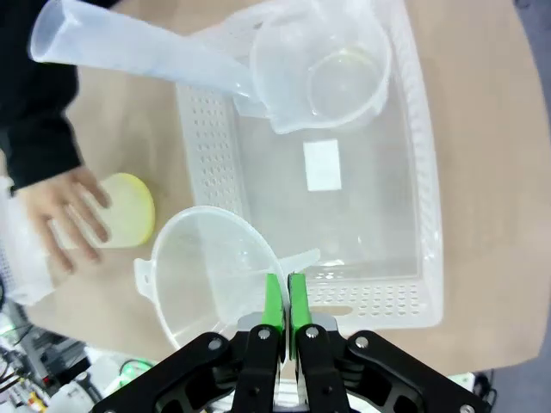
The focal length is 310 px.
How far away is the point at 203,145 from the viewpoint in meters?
0.30

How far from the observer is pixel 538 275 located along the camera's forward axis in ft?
0.84

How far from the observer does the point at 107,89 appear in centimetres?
40.7

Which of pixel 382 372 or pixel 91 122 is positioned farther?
pixel 91 122

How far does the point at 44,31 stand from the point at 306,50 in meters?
0.26

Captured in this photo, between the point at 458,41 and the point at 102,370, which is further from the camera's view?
the point at 102,370

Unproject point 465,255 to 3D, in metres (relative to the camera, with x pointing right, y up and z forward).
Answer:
(0.198, -0.047, 0.286)

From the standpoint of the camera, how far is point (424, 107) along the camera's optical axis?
21.3 centimetres

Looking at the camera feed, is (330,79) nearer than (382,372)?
No

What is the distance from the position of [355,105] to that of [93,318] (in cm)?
60.5

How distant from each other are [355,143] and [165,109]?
9.55 inches

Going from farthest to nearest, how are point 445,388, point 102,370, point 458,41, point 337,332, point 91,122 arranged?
point 102,370, point 91,122, point 458,41, point 337,332, point 445,388

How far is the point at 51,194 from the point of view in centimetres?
29.1

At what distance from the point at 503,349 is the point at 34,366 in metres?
2.02

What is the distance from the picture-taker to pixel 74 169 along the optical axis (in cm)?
31.0

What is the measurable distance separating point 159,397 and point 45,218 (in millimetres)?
329

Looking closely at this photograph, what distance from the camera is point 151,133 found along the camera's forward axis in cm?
39.0

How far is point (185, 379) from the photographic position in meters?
0.08

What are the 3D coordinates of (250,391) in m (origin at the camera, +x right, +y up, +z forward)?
(-0.007, -0.051, 0.078)

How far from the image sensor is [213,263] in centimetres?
18.5

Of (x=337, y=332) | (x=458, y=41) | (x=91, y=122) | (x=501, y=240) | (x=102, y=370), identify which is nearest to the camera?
(x=337, y=332)

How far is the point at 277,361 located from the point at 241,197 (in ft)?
0.90

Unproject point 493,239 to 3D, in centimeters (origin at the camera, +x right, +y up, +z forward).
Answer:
(22.6, -3.0, 27.1)
